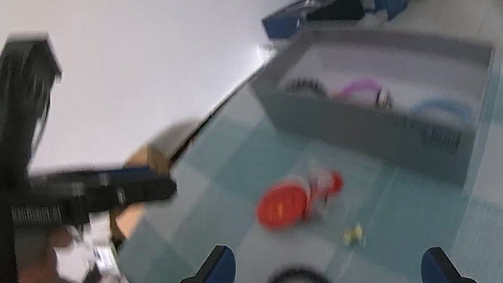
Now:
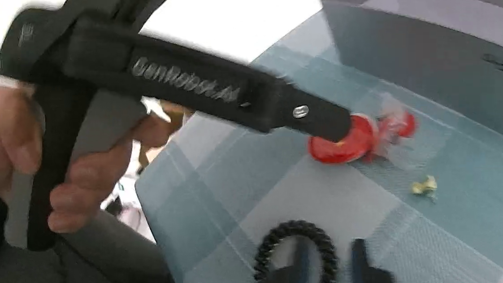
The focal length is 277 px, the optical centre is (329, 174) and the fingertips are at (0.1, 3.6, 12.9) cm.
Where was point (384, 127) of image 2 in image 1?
[315, 189]
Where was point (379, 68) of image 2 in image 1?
[308, 132]
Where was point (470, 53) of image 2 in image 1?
[376, 120]
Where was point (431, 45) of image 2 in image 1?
[345, 115]
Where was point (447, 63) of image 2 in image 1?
[360, 127]
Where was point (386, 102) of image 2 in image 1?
[314, 167]
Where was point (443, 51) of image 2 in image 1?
[355, 119]
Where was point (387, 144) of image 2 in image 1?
[320, 203]
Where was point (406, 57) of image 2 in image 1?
[327, 125]
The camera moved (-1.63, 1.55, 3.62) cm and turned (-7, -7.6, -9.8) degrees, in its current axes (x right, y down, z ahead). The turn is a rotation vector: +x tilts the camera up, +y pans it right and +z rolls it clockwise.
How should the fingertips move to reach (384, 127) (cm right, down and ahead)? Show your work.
Same point in image 1: (315, 189)
Lens distortion: small
Without the rotation = (315, 189) rotated by (7, 7.6, 9.8) degrees = (352, 156)
Disparity in x = 352 - 384 = -32 px
Pixels from centre = 352 - 329 = 23 px
Depth = (focal length × move right - pixels from centre × move ahead) / disparity = (277 × (-1.63) - 23 × 3.62) / (-32) = (-451.51 - 83.26) / (-32) = -534.77 / (-32) = 16.7 cm
Right of the camera = (x - centre x) × depth / focal length = (384 - 329) × 16.7 / 277 = 3.3 cm
Down from the camera = (y - centre y) × depth / focal length = (127 - 174) × 16.7 / 277 = -2.8 cm
From the fingertips = (right, down, depth) - fingertips = (3.3, -2.8, 16.7) - (0.1, 3.6, 12.9) = (3.2, -6.4, 3.8) cm
Between the fingers? no
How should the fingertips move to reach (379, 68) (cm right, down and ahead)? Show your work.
Same point in image 1: (308, 132)
Lens distortion: too large to triangulate
Depth ≈ 19.5 cm
Right of the camera ≈ 3.7 cm
Down from the camera ≈ -8.0 cm
From the fingertips = (right, down, depth) - fingertips = (3.7, -8.0, 19.5) - (0.1, 3.6, 12.9) = (3.6, -11.6, 6.6) cm
Between the fingers? no
